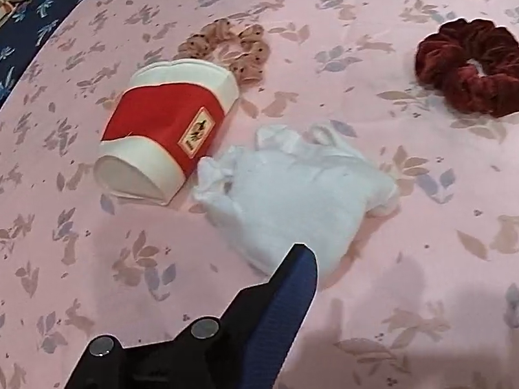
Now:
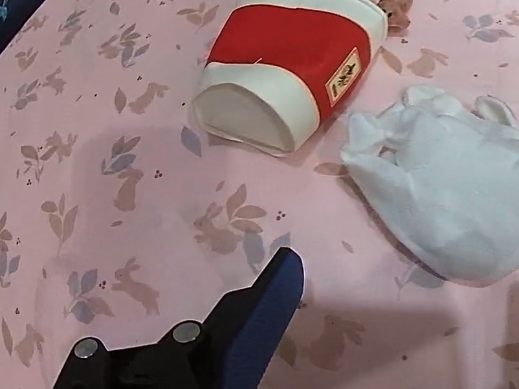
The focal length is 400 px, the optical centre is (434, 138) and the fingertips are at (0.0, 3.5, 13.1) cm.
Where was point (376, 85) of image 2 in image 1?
[236, 132]
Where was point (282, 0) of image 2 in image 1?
[152, 80]
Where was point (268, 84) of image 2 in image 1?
[133, 151]
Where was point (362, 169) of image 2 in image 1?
[207, 204]
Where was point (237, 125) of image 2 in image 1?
[128, 186]
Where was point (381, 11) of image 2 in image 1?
[227, 71]
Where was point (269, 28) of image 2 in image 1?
[140, 105]
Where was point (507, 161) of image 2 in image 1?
[308, 177]
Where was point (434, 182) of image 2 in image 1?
[252, 206]
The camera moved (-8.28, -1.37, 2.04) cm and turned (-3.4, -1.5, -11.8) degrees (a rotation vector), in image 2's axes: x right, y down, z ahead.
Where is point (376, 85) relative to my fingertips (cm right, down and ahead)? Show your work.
Same point in image 1: (236, 132)
Lens distortion: too large to triangulate
Estimated depth ~ 21.1 cm
Right of the camera = (x - centre x) * depth / focal length = (376 - 434) * 21.1 / 400 = -3.1 cm
Down from the camera = (y - centre y) * depth / focal length = (85 - 138) * 21.1 / 400 = -2.8 cm
From the fingertips = (right, down, depth) - fingertips = (-3.1, -2.8, 21.1) - (0.0, 3.5, 13.1) = (-3.1, -6.3, 8.0) cm
Between the fingers? no
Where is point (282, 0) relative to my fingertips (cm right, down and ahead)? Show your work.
Same point in image 1: (152, 80)
Lens distortion: too large to triangulate
Estimated depth ~ 18.5 cm
Right of the camera ~ -7.8 cm
Down from the camera ~ -7.1 cm
From the fingertips = (right, down, depth) - fingertips = (-7.8, -7.1, 18.5) - (0.0, 3.5, 13.1) = (-7.8, -10.6, 5.4) cm
Between the fingers? no
